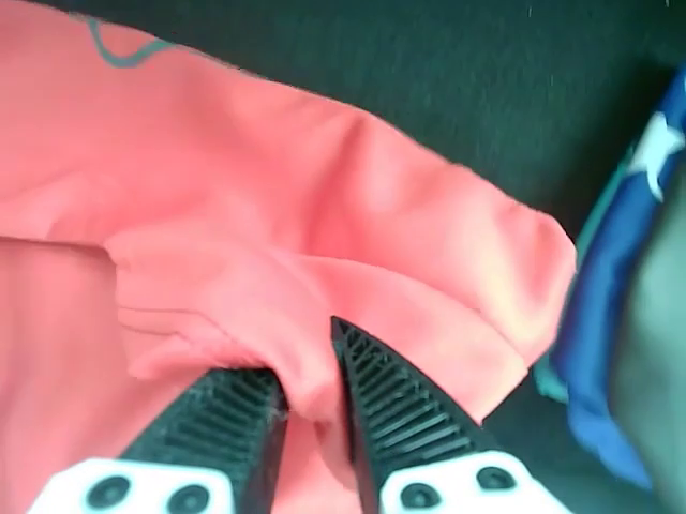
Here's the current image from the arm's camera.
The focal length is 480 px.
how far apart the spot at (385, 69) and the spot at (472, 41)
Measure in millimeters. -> 36 mm
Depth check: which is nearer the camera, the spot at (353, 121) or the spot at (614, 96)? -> The spot at (353, 121), it seems.
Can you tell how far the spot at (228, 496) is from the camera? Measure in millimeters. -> About 73 mm from the camera.
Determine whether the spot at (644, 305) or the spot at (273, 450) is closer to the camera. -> It looks like the spot at (273, 450) is nearer.
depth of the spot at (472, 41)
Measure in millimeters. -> Approximately 193 mm.
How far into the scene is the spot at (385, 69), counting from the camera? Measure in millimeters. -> That's 192 mm.
